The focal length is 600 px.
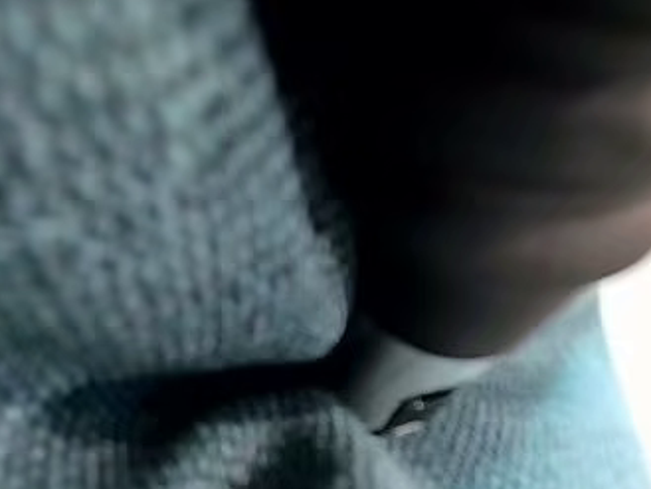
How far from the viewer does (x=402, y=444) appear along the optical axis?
0.295 feet

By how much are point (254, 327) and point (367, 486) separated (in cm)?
2.2

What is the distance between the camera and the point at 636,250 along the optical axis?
0.072 m

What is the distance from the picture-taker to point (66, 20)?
0.153ft

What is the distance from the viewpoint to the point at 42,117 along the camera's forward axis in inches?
1.88

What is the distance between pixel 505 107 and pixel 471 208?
1.0 centimetres

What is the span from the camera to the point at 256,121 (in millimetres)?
61

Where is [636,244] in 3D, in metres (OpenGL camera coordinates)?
(0.033, 0.000, -0.071)

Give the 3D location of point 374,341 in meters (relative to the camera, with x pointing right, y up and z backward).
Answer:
(0.006, -0.013, -0.079)

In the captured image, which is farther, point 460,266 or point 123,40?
point 460,266

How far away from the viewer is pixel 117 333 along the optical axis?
60 mm

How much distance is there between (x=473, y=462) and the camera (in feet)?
0.290

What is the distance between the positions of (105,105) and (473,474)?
0.070m

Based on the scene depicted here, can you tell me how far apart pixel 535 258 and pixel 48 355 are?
0.174 feet

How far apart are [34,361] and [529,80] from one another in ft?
0.181

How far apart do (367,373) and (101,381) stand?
0.036 meters

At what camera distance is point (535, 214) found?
0.221 ft

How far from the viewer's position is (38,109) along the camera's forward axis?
0.156 feet

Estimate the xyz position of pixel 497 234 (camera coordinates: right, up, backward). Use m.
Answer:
(0.018, 0.001, -0.068)
